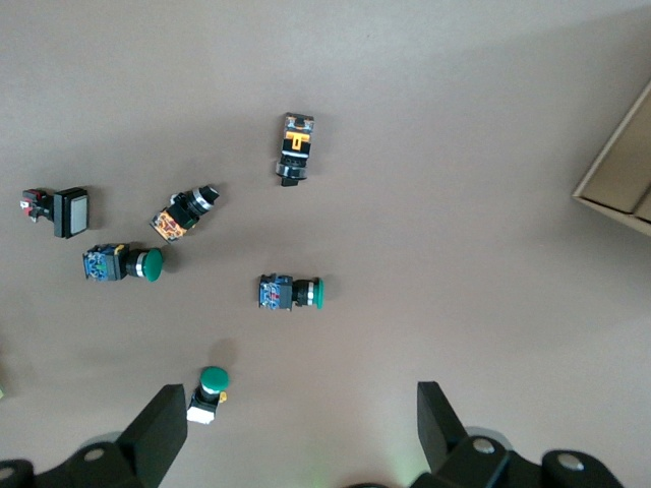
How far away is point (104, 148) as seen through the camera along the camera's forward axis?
1.387 feet

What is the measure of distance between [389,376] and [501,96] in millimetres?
395

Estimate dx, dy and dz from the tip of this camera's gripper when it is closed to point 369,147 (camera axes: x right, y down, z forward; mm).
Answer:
(58, -170, 281)

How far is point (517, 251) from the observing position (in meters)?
0.51

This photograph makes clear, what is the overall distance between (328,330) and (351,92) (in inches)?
11.90

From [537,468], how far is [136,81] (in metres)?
0.45

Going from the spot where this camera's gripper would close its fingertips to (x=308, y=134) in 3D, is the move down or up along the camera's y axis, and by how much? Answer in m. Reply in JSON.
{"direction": "up", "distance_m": 0.174}

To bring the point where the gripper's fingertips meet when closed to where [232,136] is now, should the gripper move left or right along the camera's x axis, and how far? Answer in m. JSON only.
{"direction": "left", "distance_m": 0.093}

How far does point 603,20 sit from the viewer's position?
0.41m

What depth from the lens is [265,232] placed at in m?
0.47

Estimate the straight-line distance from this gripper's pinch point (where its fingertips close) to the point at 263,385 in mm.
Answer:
426

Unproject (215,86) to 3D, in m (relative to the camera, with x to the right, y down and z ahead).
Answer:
(-0.118, -0.165, 0.408)

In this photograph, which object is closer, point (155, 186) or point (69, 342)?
point (155, 186)

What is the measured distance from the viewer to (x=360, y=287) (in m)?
0.51

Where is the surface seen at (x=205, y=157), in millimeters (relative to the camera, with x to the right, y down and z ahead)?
(-135, -98, 434)

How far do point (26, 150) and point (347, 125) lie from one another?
1.134 ft

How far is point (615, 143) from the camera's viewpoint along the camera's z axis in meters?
0.45

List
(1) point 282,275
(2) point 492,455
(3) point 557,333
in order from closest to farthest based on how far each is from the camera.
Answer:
(2) point 492,455
(1) point 282,275
(3) point 557,333

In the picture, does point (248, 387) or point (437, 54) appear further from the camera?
point (248, 387)

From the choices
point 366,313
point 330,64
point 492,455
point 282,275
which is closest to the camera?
point 492,455

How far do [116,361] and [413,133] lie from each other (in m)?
0.48

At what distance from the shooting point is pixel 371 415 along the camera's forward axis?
1.951 ft

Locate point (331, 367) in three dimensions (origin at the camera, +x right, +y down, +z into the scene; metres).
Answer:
(0.004, 0.172, 0.555)

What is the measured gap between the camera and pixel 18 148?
1.365 ft

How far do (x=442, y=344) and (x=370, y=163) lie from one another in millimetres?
280

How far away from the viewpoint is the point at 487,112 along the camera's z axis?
17.29 inches

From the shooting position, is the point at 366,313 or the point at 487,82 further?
the point at 366,313
